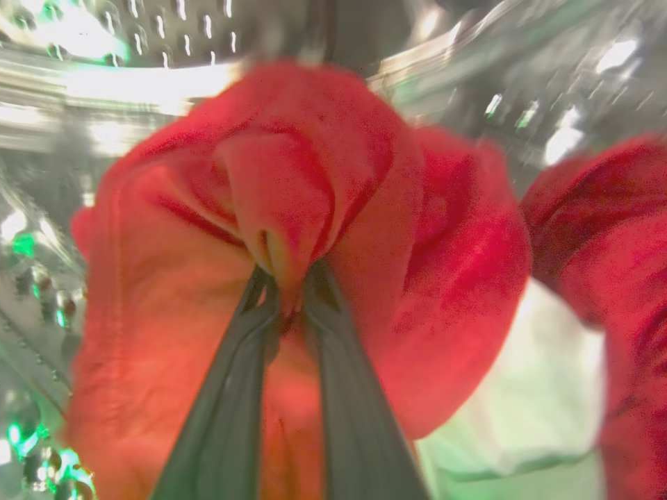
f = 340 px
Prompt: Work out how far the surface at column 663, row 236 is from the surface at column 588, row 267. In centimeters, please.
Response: 2.7 centimetres

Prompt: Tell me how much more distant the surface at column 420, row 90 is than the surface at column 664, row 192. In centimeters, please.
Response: 10.4 centimetres

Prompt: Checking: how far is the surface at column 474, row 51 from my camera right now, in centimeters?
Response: 23.5 centimetres

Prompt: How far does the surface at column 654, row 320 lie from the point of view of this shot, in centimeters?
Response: 13.3 centimetres

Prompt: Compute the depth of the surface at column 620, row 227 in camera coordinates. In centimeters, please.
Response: 14.2 centimetres

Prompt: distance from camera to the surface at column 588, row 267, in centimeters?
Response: 14.7 centimetres

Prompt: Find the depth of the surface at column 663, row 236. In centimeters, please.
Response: 13.6 centimetres

